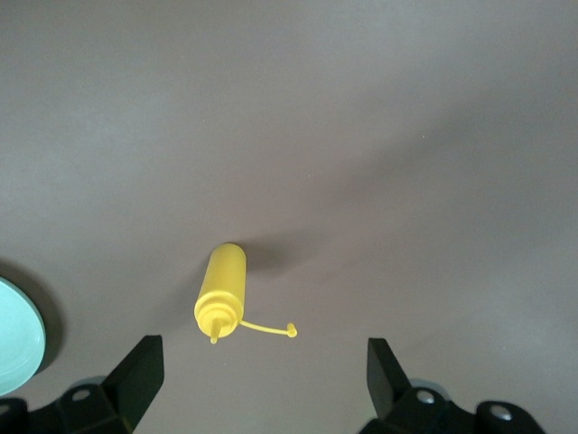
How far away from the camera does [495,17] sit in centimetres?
41.9

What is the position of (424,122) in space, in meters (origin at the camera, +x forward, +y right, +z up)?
(0.447, 0.171, 0.123)

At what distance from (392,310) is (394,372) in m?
0.435

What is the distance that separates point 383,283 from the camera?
1.675ft

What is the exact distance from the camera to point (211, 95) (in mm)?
409

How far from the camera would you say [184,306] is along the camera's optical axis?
0.486 meters

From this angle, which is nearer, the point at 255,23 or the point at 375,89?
the point at 255,23

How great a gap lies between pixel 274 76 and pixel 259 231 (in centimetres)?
19.2

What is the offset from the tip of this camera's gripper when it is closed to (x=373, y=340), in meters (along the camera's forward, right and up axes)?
(-0.019, 0.045, 0.009)

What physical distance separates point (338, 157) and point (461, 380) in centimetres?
43.9

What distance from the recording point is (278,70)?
16.10 inches

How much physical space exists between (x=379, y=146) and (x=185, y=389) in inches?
17.85

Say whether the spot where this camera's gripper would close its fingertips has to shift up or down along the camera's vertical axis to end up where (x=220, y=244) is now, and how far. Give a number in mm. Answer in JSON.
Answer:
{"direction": "up", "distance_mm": 25}

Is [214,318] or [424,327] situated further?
[424,327]

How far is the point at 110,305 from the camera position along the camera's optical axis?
1.553ft

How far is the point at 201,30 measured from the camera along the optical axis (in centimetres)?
38.8

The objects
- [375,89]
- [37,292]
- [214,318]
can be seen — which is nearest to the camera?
[214,318]

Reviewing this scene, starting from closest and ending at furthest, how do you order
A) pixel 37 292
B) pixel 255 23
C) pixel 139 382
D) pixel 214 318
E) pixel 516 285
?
pixel 139 382, pixel 214 318, pixel 255 23, pixel 37 292, pixel 516 285

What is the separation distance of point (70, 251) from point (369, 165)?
0.401 m

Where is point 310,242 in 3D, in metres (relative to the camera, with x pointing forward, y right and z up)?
(0.478, 0.026, -0.033)

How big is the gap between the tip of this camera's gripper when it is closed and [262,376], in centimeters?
41.7

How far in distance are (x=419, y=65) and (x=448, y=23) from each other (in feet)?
0.187

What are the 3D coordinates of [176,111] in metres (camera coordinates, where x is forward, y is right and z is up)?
(0.410, -0.135, 0.126)

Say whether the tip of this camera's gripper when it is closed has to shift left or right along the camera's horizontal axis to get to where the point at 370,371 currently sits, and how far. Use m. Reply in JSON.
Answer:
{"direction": "right", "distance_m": 0.042}

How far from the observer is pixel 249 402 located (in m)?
0.549

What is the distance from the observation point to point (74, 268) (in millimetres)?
452

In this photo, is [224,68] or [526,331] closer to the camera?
[224,68]
